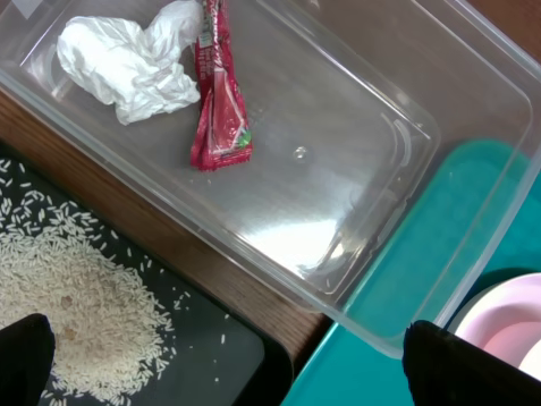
Image up/down needed from the tool axis for the tissue near (x=119, y=58): up
vertical error from the tool axis to the black tray near (x=247, y=362), wrist view (cm; count down as positive): 15.7
hand lateral shift for the black tray near (x=247, y=362) (cm; count right as positive): 1.4
the red wrapper near (x=222, y=142) fingertip range (cm): 17.9
lateral correction for the tissue near (x=119, y=58): left
gripper advance to level with the black tray near (x=247, y=362) (cm): 12.7
